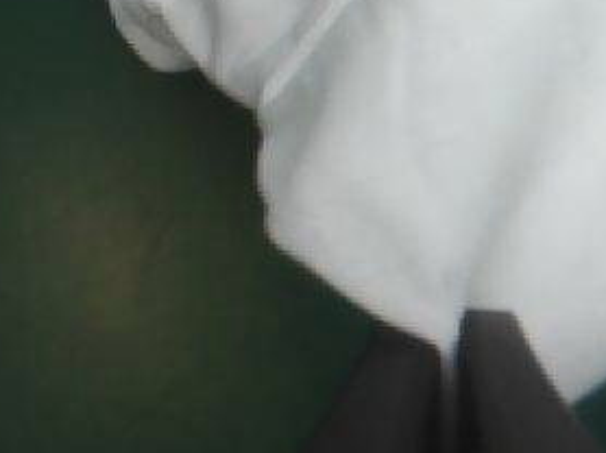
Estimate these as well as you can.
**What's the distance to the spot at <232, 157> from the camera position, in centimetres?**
Maybe 24.1 centimetres.

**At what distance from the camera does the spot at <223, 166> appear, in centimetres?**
Its depth is about 24.2 centimetres.

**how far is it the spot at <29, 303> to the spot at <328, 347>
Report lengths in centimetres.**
6.8 centimetres

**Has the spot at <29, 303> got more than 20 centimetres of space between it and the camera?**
yes

